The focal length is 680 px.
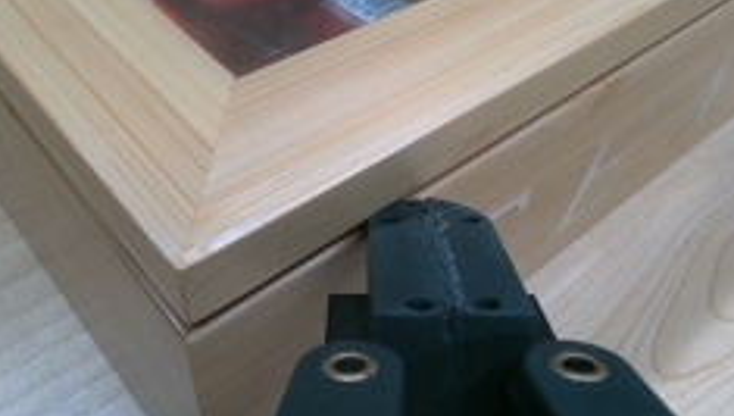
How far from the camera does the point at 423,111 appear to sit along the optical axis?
0.09m

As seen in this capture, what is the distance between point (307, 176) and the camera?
0.08 metres

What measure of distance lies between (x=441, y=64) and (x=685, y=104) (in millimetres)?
123

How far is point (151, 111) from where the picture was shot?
8.6cm

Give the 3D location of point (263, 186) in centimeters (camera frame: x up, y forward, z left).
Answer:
(0.3, 8.0, 1.2)

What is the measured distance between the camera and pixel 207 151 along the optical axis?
0.08 m

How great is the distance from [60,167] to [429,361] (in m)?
0.06

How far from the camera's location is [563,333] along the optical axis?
180 millimetres

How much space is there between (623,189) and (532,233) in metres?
0.05

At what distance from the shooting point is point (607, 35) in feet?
0.36

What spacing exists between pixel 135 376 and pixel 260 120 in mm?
76

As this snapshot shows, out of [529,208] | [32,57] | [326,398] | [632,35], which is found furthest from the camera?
[529,208]

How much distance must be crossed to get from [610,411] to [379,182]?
0.04 meters

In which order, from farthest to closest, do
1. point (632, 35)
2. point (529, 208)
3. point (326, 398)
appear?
point (529, 208), point (632, 35), point (326, 398)

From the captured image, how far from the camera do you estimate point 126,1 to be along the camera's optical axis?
100 mm

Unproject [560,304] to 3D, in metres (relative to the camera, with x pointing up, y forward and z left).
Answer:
(-0.027, 0.186, -0.053)

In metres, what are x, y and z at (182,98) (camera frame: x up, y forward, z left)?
(0.014, 0.088, 0.024)

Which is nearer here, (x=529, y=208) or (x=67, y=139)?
(x=67, y=139)

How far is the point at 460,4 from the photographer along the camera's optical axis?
0.11 meters

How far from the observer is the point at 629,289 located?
0.19m

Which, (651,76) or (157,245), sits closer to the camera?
(157,245)

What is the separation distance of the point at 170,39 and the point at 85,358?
0.10 m

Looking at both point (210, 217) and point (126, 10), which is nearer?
point (210, 217)
